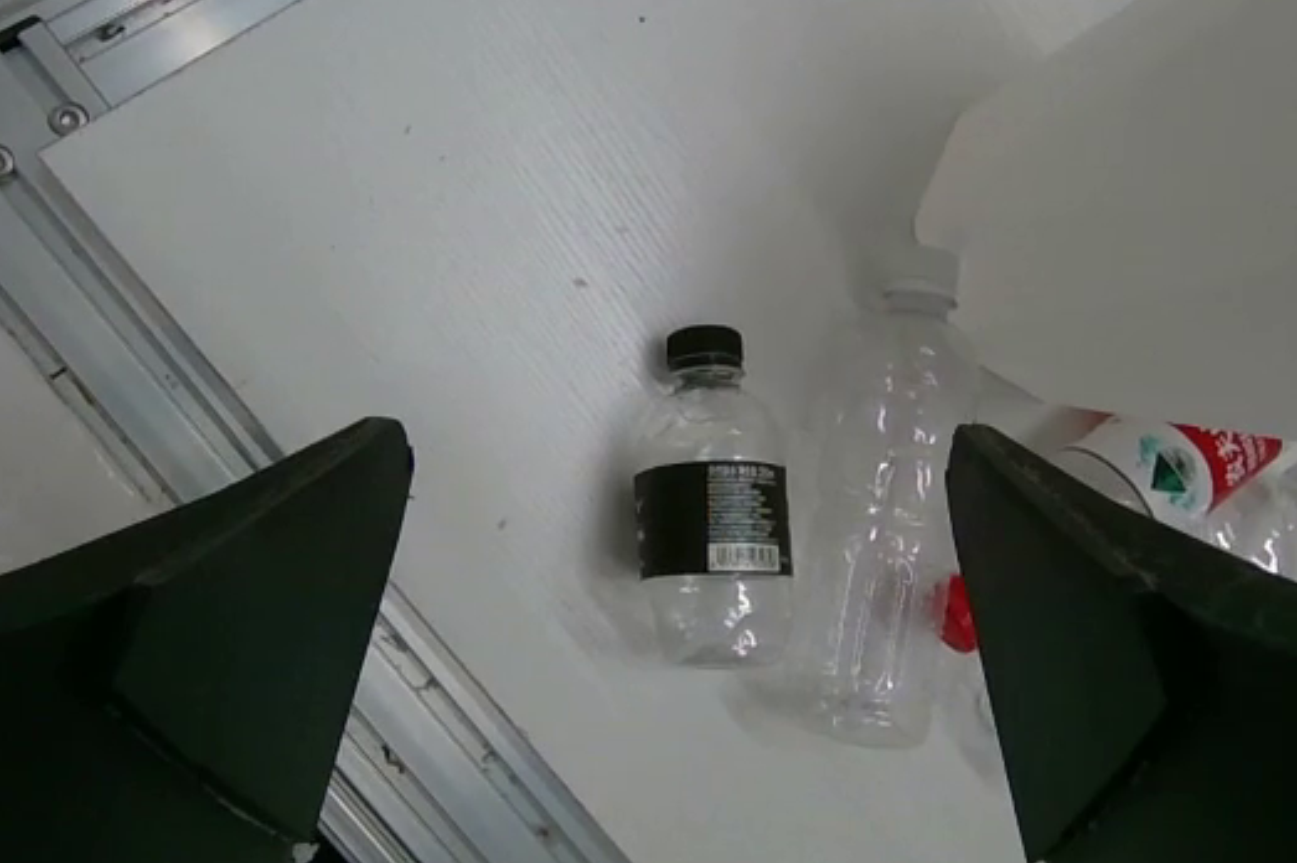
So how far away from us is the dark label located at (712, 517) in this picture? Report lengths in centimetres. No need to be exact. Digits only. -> 36
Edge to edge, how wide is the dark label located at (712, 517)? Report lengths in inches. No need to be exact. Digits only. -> 2
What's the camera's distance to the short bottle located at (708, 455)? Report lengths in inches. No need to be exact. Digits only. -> 15
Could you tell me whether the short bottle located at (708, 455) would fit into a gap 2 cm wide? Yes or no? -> No.
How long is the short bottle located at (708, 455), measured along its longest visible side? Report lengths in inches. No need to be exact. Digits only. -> 5
